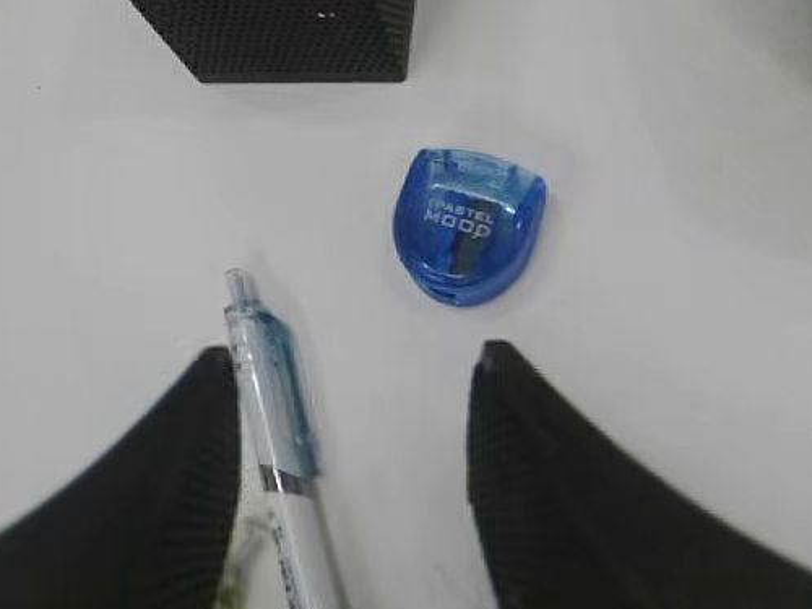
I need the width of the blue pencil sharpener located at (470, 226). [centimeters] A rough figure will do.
4 centimeters
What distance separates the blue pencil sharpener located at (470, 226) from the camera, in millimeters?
208 millimeters
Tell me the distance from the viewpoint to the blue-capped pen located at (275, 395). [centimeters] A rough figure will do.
21 centimeters
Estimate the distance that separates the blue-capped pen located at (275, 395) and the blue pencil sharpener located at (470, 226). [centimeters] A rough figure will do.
7 centimeters
